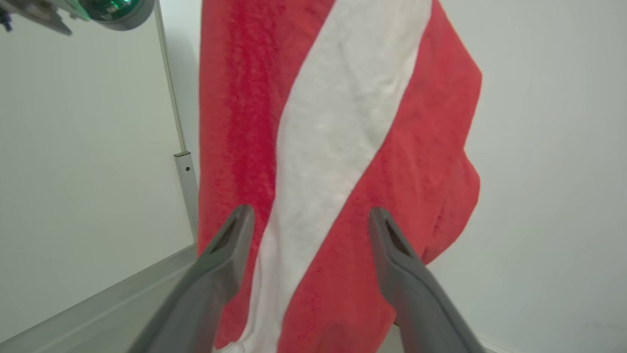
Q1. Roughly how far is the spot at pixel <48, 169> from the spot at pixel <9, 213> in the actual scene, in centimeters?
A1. 10.9

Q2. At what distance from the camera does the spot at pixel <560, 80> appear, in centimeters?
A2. 39.8

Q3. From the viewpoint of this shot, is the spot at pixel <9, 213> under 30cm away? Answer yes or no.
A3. No

